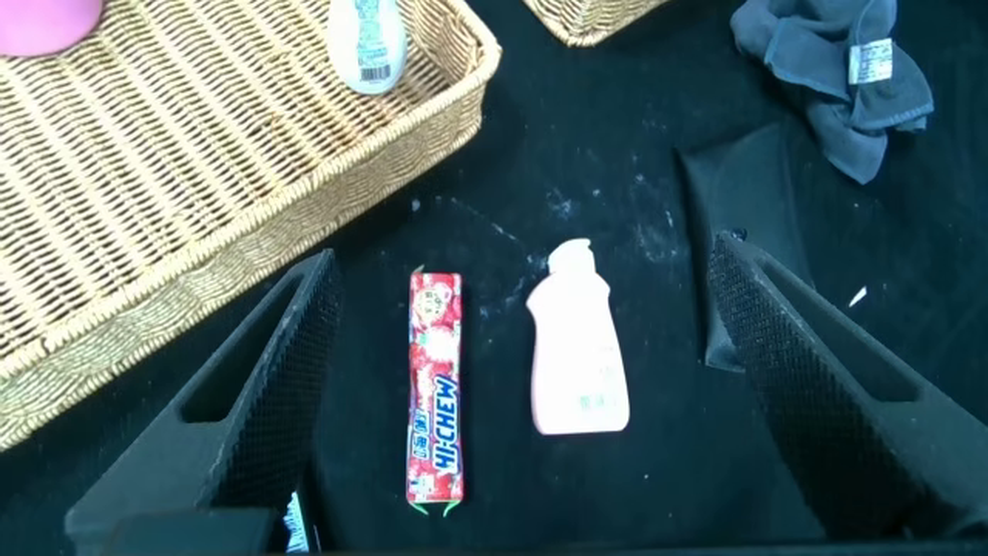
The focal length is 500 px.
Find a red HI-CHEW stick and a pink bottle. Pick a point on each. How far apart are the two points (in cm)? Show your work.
Red HI-CHEW stick: pixel (434, 461), depth ≈ 26.3 cm
Pink bottle: pixel (578, 368), depth ≈ 27.9 cm
Difference in the image plane ≈ 9.1 cm
Depth difference = 27.9 − 26.3 = 1.6 cm
Straight-line distance = √(difference in the image plane² + depth difference²) = √(9.1² + 1.6²) = 9.2 cm
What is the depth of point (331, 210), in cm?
28.8
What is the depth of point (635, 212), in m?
0.350
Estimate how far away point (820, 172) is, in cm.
38.6
